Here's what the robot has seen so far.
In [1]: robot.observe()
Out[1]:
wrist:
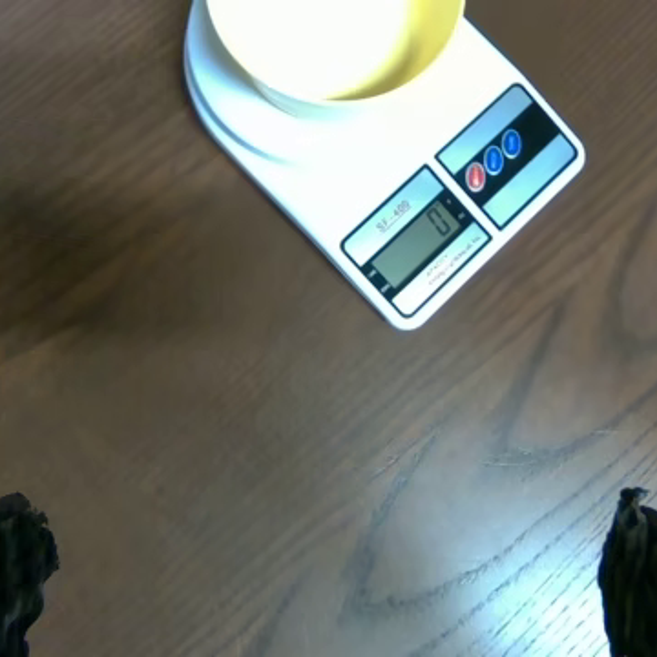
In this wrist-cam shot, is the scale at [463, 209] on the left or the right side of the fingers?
right
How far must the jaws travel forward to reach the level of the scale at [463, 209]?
251 millimeters
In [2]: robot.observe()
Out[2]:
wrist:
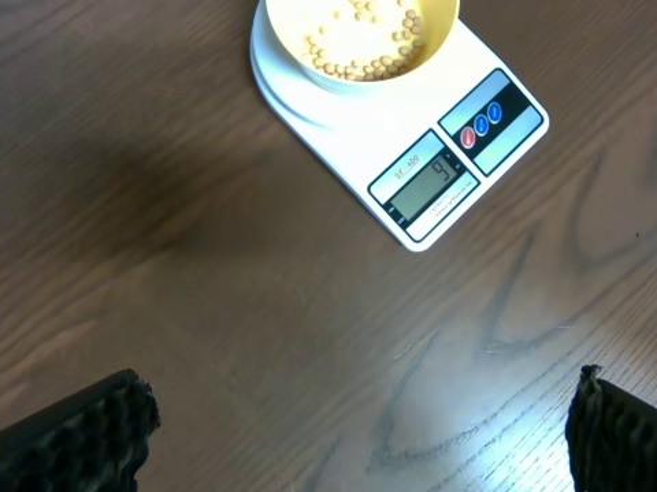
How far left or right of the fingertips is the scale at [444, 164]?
59 millimeters right
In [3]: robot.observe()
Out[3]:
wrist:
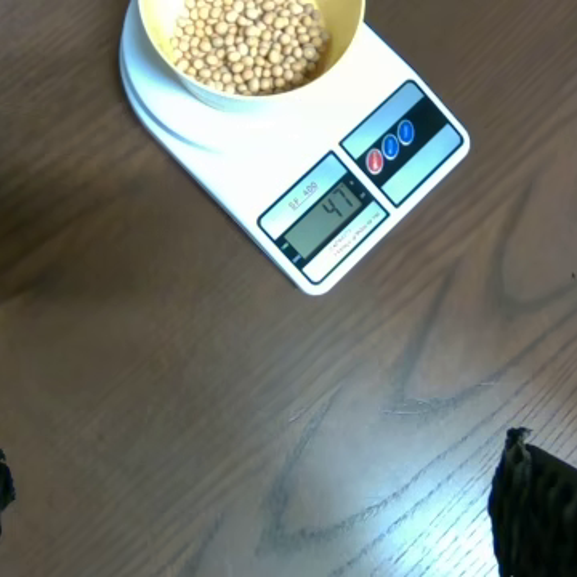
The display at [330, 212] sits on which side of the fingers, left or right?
right
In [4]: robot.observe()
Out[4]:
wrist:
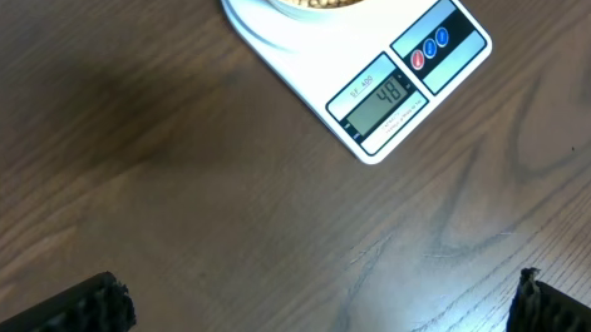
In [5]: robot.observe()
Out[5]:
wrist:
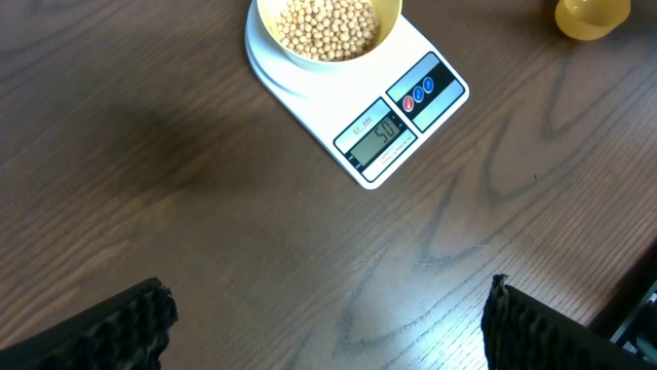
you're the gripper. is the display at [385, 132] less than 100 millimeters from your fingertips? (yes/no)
no
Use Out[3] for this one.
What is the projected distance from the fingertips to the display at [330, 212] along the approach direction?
244 millimeters
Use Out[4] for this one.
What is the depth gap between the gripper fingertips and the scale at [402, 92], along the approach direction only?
249 millimeters
